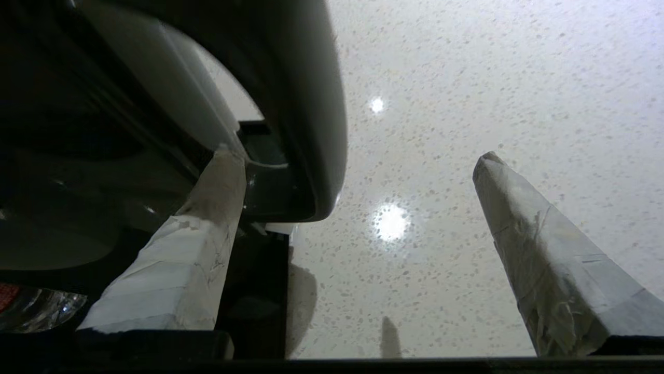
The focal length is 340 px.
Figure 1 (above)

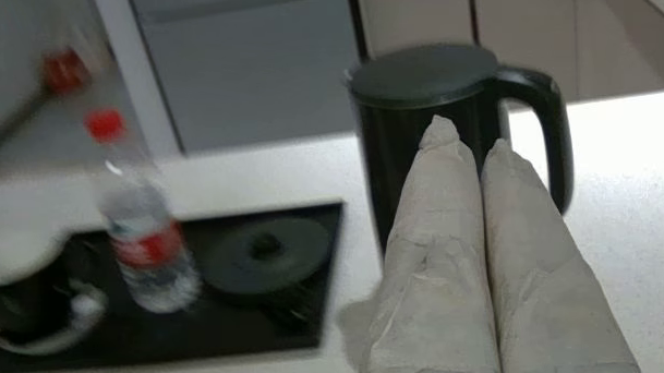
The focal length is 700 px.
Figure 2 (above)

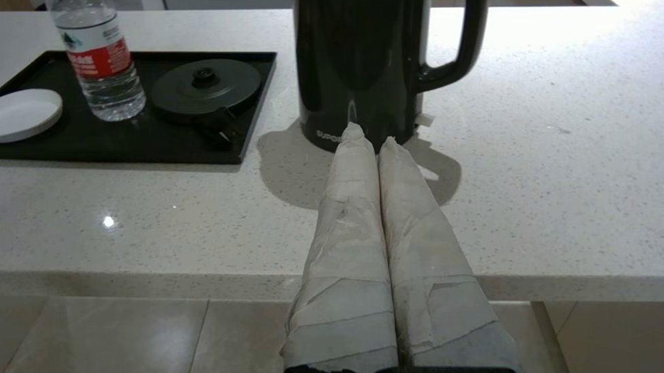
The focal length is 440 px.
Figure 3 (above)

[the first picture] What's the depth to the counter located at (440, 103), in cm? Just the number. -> 29.9
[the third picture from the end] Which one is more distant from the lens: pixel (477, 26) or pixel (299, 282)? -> pixel (477, 26)
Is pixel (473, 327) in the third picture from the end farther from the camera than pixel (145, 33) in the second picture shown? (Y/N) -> N.
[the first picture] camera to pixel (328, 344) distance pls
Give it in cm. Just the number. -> 22.8
